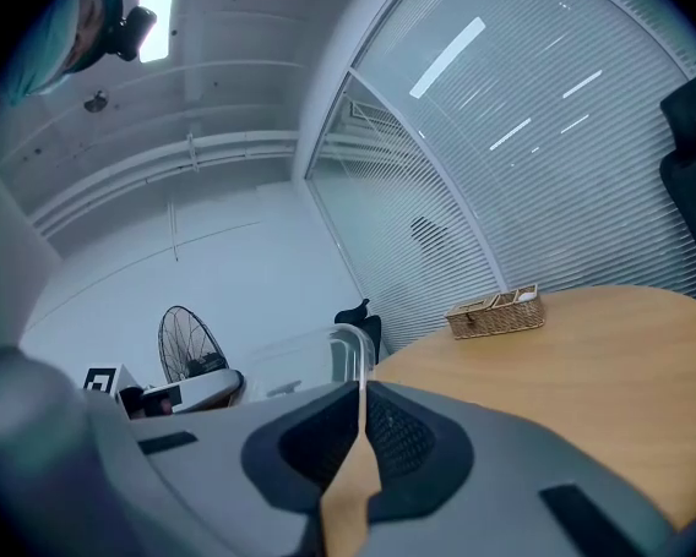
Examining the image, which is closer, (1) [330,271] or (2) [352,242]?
(2) [352,242]

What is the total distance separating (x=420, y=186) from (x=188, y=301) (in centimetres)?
201.1

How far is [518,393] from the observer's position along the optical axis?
0.23 m

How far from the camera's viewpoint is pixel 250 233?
1769 mm

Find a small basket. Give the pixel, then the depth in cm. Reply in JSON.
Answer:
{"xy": [495, 315], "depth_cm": 46.6}

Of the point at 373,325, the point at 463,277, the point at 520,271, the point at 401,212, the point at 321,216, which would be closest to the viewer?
the point at 520,271

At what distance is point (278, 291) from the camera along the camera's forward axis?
167.2cm

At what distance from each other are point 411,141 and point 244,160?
7.205 feet

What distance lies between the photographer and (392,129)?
887mm

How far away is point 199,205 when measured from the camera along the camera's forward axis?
1.67 metres

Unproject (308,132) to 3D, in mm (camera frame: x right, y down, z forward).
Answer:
(-405, -1431, 1559)

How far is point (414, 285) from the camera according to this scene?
3.736ft

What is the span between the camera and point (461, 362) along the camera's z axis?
44.2 cm

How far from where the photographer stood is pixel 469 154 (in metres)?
0.62

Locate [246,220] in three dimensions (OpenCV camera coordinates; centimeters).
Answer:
(-105.9, -60.8, 179.4)

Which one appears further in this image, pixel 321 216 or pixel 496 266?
pixel 321 216

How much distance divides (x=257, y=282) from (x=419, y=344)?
1.48m

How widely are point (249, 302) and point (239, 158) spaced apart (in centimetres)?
148.1
